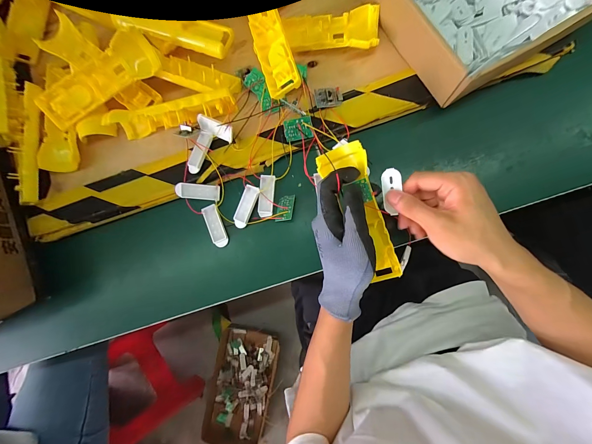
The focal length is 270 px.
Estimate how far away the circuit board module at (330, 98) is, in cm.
33.9
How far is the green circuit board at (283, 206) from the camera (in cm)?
34.6
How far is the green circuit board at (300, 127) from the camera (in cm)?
33.7
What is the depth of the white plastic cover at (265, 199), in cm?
35.6
